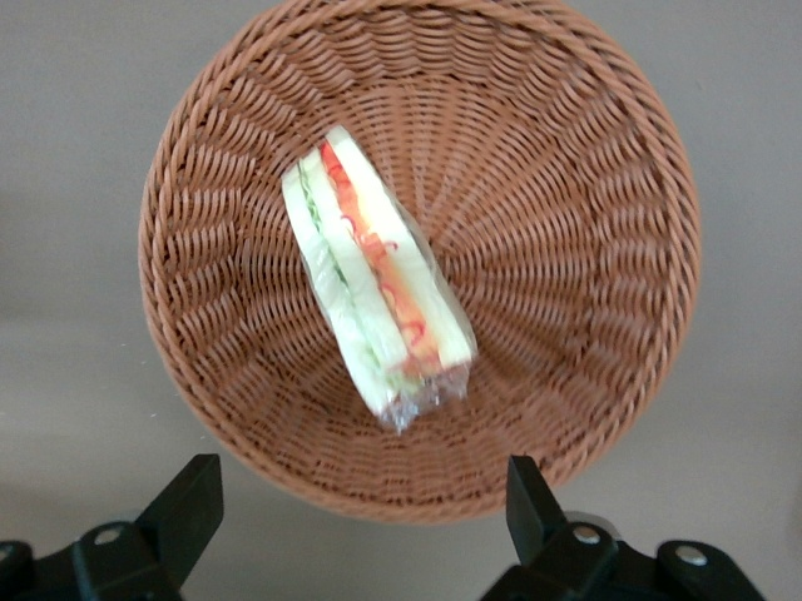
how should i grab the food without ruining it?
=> gently, it's soft and squashes easily
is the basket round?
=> yes, it's a round one.
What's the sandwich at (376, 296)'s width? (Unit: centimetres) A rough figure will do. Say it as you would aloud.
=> five centimetres
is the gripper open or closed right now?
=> it's open, with a wide gap between the two black fingers.
